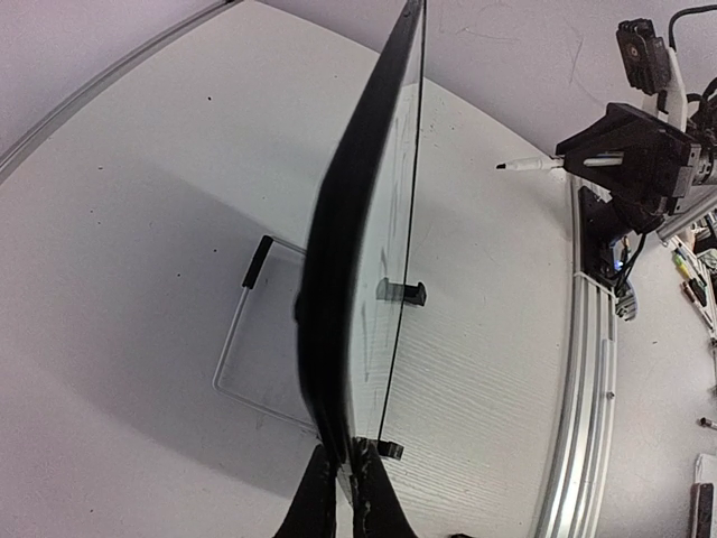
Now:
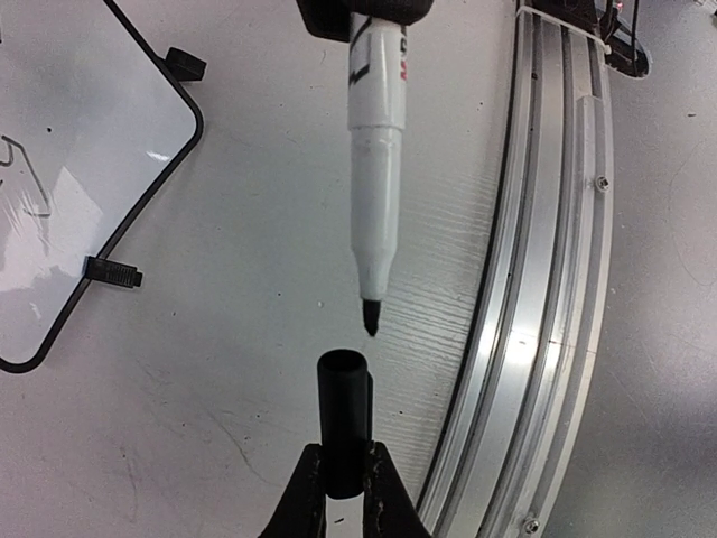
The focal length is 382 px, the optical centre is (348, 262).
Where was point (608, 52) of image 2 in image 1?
[617, 302]
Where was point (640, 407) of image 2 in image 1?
[622, 515]
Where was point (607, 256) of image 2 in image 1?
[610, 435]
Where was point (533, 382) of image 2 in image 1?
[578, 504]
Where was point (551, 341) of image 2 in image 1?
[586, 481]
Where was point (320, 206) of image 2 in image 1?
[488, 409]
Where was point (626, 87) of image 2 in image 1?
[624, 328]
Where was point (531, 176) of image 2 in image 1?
[580, 392]
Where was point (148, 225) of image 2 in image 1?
[384, 410]
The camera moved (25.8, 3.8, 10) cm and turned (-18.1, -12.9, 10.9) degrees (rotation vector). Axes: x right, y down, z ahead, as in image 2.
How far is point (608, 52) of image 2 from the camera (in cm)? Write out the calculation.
Same point in image 1: (617, 302)
Lens distortion: too large to triangulate
Depth by eye: about 27.2 cm
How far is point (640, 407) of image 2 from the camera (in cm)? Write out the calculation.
Same point in image 1: (622, 515)
Lens distortion: too large to triangulate
Depth by eye: about 20.7 cm
